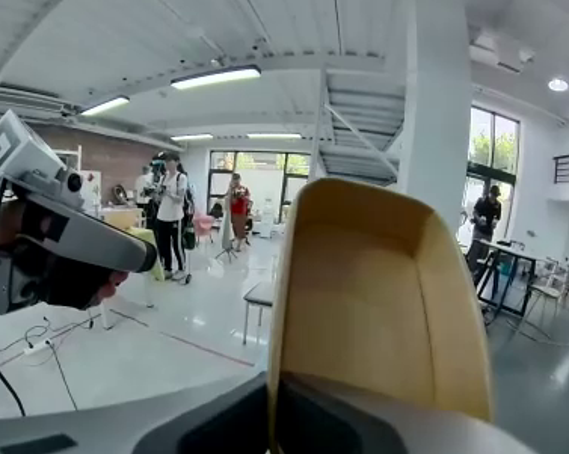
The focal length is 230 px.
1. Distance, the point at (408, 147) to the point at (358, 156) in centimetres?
41.9
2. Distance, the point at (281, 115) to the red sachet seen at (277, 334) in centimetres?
Not in view.
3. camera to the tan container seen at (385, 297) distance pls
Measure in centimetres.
14.8
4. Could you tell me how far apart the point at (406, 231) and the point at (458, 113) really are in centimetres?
100.3
